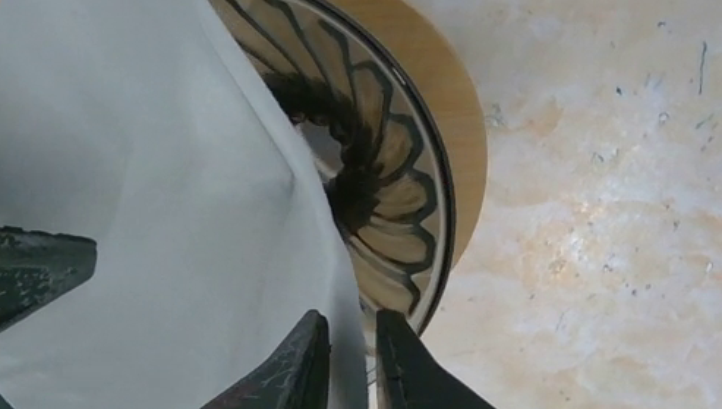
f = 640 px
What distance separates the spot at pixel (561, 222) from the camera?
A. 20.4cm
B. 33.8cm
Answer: B. 33.8cm
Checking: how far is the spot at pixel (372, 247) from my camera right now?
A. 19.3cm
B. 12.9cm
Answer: A. 19.3cm
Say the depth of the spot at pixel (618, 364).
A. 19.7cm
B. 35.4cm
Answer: B. 35.4cm
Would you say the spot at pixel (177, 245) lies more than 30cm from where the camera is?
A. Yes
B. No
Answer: B. No
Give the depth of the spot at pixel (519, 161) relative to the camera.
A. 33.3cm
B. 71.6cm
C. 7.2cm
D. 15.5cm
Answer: A. 33.3cm
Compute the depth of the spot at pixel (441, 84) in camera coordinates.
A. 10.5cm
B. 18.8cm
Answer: B. 18.8cm
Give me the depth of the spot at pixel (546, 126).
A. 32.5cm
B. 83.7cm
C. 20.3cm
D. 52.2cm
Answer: A. 32.5cm
